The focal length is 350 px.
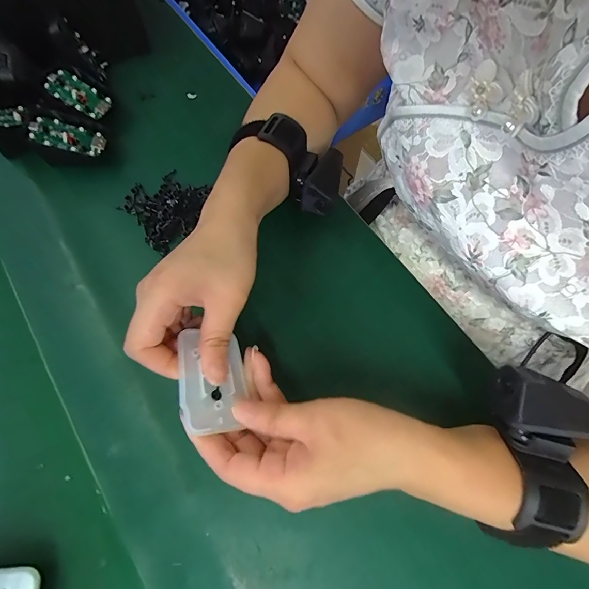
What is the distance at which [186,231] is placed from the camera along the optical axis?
32.7cm

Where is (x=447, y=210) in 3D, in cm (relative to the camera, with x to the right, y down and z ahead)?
(9.9, -5.4, 22.3)

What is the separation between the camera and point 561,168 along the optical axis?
16.6cm

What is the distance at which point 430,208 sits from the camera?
23.4 cm

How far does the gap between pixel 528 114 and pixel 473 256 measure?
8.3 centimetres

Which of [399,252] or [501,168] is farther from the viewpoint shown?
[399,252]

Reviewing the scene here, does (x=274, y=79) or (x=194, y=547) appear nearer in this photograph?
(x=194, y=547)

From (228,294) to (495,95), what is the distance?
19.0cm

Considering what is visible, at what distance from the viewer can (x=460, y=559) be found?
23.5 cm

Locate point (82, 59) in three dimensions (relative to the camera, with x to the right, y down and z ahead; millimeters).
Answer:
(-223, -248, 365)

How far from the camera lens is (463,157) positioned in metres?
0.21

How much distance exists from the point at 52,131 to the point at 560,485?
1.550ft

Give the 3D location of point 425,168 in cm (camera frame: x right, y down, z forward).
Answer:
(8.4, -8.1, 22.2)

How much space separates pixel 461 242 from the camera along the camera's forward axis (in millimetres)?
225

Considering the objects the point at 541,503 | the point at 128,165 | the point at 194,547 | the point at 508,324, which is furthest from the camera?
the point at 128,165

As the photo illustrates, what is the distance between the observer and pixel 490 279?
219 mm

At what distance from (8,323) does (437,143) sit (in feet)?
1.59

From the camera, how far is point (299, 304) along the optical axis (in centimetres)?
32.8

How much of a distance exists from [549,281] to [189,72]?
43.4 centimetres

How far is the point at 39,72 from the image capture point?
0.34m

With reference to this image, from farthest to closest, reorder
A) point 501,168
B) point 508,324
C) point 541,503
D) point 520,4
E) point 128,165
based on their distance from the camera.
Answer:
point 128,165 → point 508,324 → point 501,168 → point 541,503 → point 520,4

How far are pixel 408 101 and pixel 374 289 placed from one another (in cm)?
16.0

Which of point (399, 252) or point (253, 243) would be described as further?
point (399, 252)
